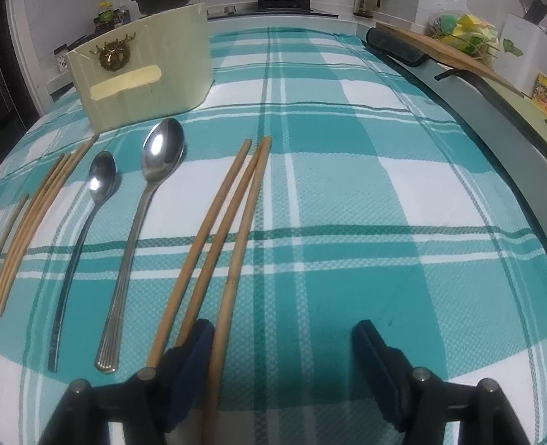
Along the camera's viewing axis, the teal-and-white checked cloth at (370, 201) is 0.16 m out.
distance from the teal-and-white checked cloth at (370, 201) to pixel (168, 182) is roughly 0.15 m
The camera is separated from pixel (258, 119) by 0.24 m.
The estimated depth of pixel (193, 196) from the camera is 0.17 m.
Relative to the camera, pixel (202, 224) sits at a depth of 0.15 m.
